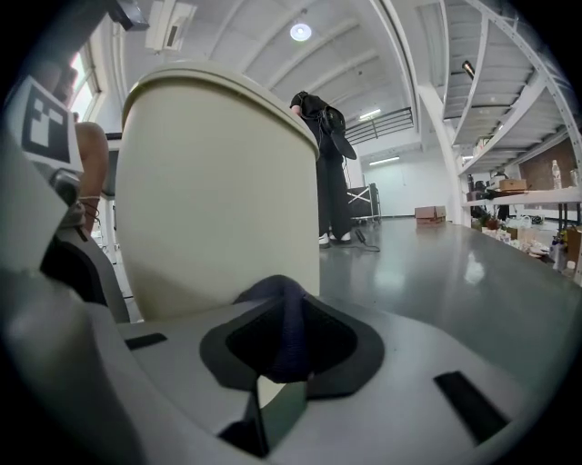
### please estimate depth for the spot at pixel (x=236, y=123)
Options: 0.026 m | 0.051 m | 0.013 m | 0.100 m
0.100 m

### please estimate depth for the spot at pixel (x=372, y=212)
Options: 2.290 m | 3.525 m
2.290 m

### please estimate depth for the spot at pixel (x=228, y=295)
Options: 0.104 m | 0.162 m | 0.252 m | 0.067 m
0.104 m

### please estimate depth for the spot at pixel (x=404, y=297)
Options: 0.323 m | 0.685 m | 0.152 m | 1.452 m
0.323 m

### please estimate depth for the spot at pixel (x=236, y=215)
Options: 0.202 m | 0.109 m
0.109 m

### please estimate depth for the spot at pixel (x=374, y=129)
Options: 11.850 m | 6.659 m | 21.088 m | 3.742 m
3.742 m

